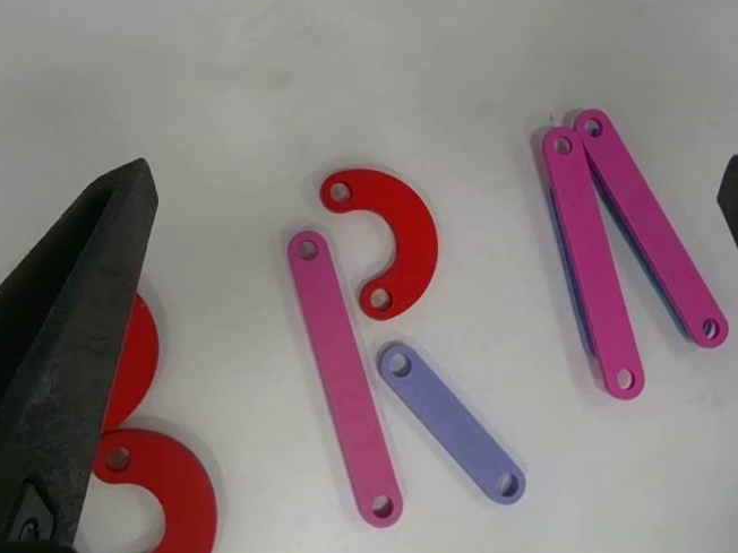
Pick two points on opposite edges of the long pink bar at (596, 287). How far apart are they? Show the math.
Physical span ≈ 13.0 cm
Edge pixels: (554, 128), (626, 398)
Apparent span = √((626 - 554)² + (398 - 128)²) = 279 px
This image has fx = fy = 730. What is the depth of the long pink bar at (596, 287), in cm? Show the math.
Distance from the camera = focal length × physical span / apparent span = 730 × 13.0 / 279 = 34.0 cm
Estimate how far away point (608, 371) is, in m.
0.33
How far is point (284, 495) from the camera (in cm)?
30.2
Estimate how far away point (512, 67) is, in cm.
36.1
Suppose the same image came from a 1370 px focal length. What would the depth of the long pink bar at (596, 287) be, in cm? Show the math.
Distance from the camera = focal length × physical span / apparent span = 1370 × 13.0 / 279 = 63.8 cm
